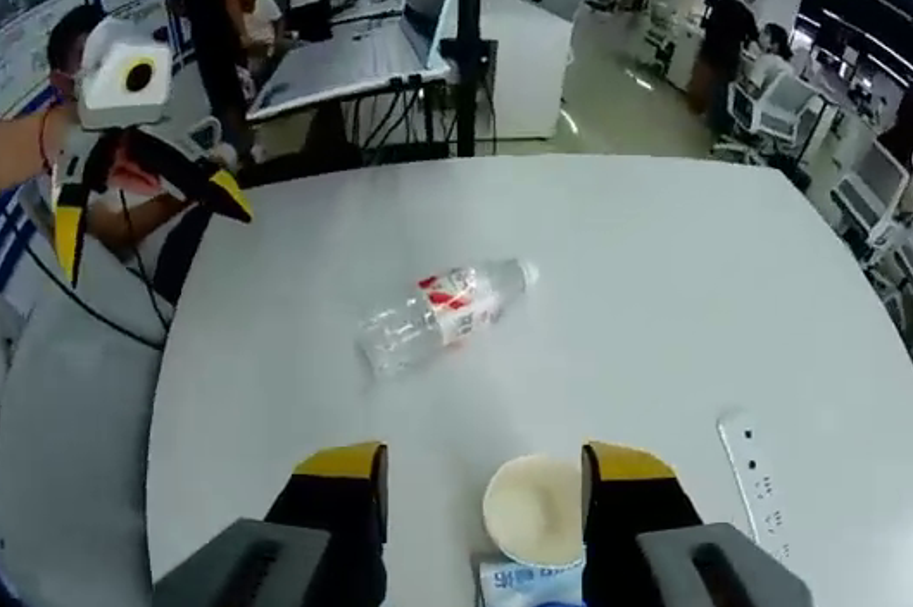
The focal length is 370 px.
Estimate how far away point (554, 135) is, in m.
2.125
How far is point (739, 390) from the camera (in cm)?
30.2
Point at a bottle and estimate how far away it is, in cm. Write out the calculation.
Pixel: (454, 302)
Endpoints: (431, 276), (464, 337)
Size in pixels = √((464 - 431)² + (337 - 276)²) = 69 px
Physical size ≈ 5.9 cm
Distance from the camera = focal length · physical size / size in pixels = 370 · 5.9 / 69 = 31.6 cm
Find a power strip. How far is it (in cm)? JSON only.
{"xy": [746, 449], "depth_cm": 25.9}
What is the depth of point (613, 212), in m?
0.467
